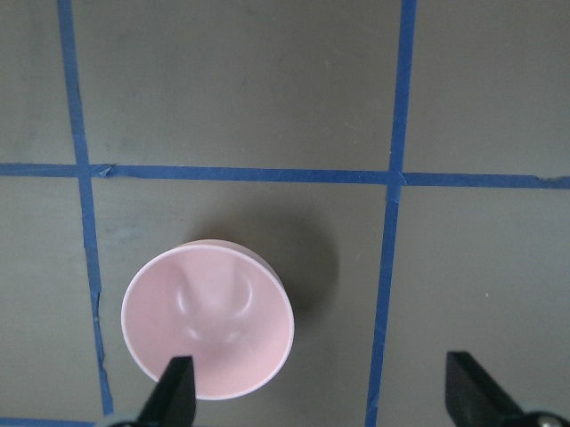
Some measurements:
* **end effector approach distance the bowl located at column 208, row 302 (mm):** 173
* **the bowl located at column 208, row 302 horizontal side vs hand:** left
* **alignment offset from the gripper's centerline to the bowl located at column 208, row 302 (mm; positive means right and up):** -77, -31
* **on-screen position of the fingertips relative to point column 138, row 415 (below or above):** above
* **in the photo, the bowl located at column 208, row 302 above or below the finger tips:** above
